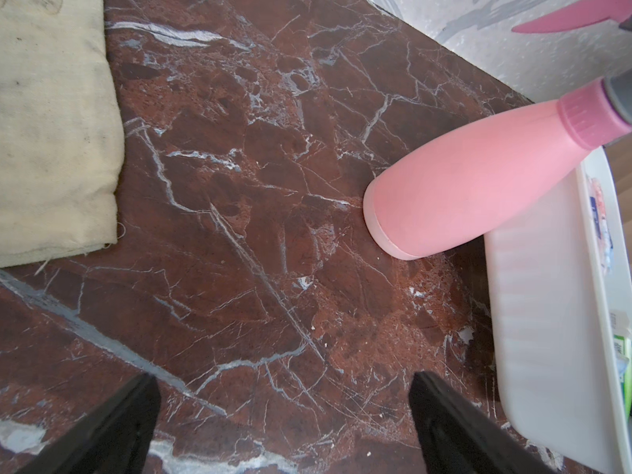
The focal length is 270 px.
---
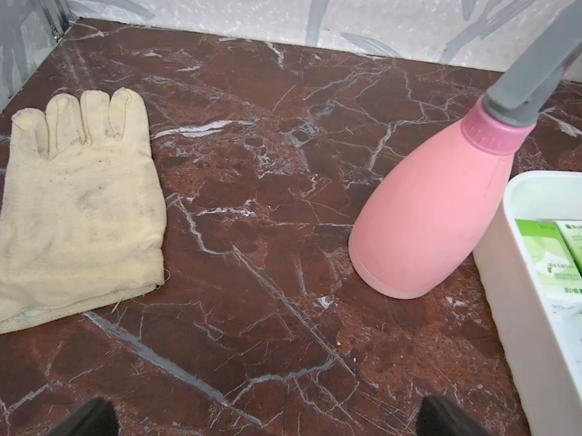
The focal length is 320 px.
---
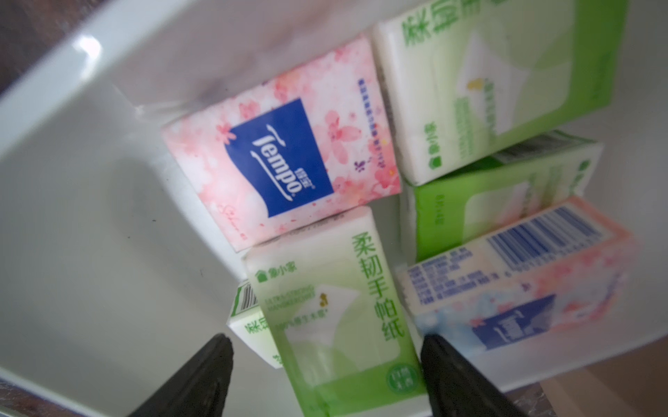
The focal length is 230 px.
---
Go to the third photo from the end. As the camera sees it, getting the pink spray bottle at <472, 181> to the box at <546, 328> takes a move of 0.05 m right, 0.09 m down and 0.01 m forward.
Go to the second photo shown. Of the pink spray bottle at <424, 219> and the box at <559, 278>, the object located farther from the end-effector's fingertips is the box.
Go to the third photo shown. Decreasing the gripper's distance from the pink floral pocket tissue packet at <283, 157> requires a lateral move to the left.
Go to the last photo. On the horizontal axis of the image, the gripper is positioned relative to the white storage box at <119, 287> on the right.
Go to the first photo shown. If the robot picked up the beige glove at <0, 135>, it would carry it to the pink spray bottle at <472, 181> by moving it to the right in the frame.
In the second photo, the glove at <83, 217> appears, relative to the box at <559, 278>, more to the left.
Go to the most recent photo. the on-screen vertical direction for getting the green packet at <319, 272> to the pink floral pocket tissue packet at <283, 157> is up
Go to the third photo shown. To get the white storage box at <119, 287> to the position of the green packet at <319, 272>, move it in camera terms 0.09 m right, 0.01 m up and 0.02 m back.
